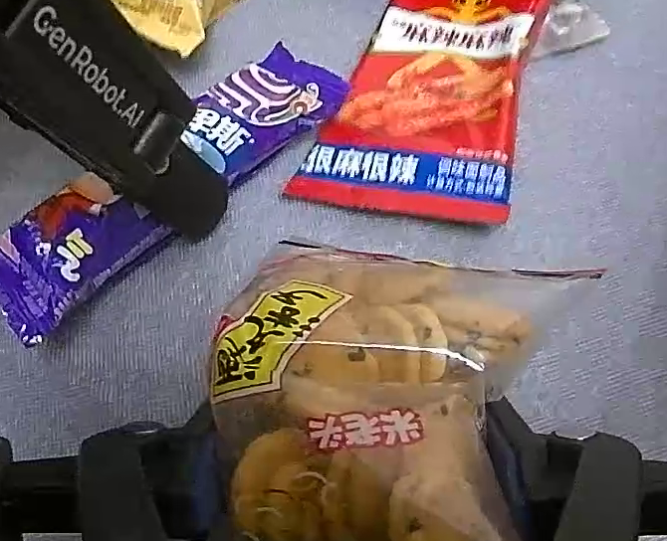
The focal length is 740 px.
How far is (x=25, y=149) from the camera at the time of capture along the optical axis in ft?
0.82

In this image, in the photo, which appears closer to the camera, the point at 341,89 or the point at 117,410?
the point at 117,410

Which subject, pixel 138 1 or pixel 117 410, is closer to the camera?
pixel 117 410

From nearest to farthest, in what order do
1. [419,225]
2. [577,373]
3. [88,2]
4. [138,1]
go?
1. [88,2]
2. [577,373]
3. [419,225]
4. [138,1]

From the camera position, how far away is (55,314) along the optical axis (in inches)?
7.48

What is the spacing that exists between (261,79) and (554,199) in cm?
9.8

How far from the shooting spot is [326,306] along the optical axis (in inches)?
5.26

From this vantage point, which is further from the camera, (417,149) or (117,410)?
(417,149)

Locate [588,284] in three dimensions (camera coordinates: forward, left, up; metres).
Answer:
(0.202, -0.072, -0.005)

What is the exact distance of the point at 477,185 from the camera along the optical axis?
0.668ft

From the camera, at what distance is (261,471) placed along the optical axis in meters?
0.11

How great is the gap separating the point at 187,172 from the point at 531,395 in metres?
0.10

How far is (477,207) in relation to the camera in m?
0.20

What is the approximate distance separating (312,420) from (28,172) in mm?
175

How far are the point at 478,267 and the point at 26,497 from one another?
0.15 metres

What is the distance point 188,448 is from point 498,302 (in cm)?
6.6

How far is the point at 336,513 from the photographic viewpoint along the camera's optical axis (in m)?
0.11

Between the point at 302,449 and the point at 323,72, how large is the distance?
5.86 inches

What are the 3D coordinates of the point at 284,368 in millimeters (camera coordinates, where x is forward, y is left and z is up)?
(124, 8, -16)

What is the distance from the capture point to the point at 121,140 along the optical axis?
0.14 m

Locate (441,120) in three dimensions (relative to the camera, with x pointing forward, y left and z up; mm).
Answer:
(219, -32, 45)

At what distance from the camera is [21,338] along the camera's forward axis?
0.19 metres

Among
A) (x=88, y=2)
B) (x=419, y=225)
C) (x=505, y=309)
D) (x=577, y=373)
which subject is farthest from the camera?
(x=419, y=225)
